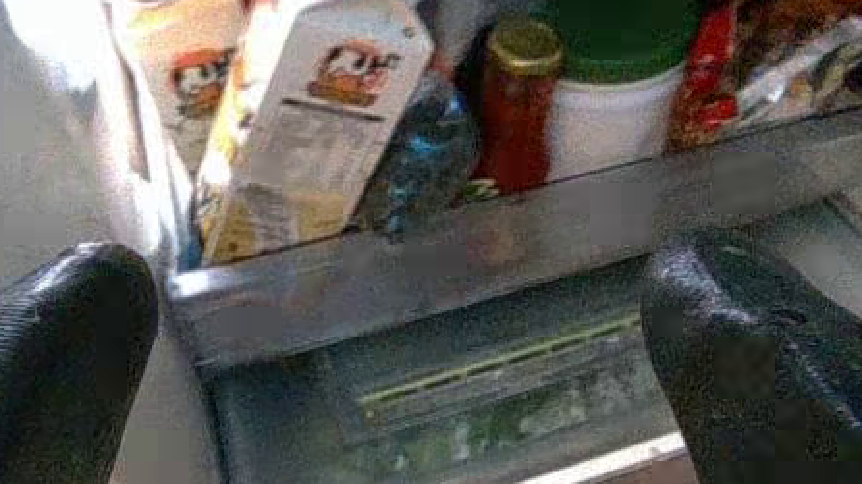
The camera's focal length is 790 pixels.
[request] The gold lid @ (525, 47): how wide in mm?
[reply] 37
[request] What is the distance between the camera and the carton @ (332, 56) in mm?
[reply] 341
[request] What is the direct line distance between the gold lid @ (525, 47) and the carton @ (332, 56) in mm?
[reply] 108
